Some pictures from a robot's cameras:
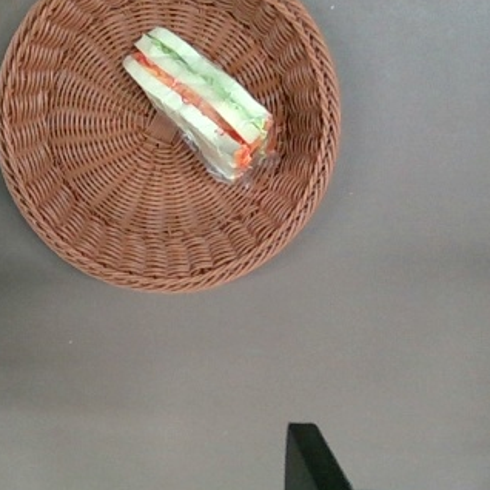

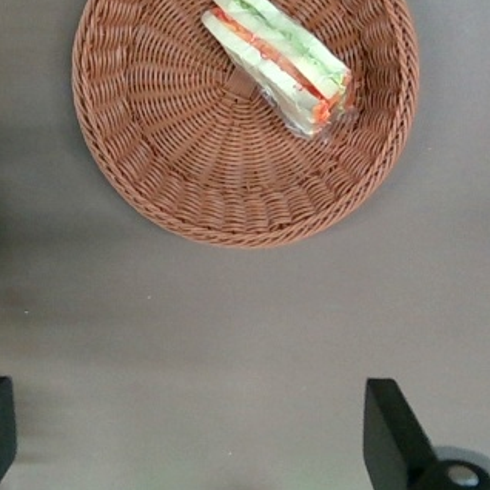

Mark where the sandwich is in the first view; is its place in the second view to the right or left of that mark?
right
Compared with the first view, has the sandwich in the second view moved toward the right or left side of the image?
right
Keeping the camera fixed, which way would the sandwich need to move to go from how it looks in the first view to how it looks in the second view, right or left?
right
